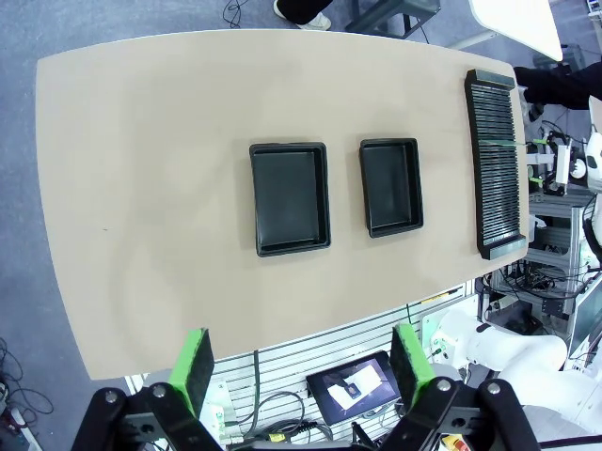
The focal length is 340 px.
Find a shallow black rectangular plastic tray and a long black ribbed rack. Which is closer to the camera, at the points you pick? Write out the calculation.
Shallow black rectangular plastic tray: pixel (289, 171), depth: about 60.0 cm
Long black ribbed rack: pixel (487, 89), depth: about 73.3 cm
Comparison: 60.0 < 73.3
Closer: shallow black rectangular plastic tray
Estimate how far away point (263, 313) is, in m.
0.620
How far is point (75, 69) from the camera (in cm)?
44.0
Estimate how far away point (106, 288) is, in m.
0.512
